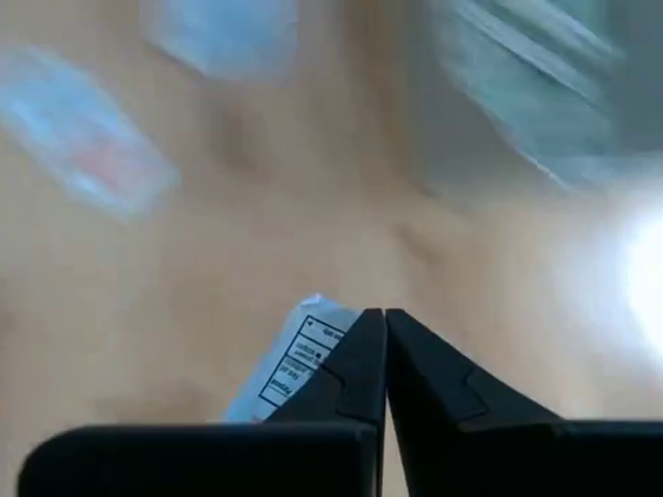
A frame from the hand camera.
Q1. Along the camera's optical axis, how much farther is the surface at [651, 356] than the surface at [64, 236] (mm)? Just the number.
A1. 87

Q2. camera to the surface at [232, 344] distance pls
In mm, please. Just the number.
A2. 192

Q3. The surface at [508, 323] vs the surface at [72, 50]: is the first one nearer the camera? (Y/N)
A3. N

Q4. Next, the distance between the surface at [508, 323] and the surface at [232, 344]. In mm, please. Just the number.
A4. 144

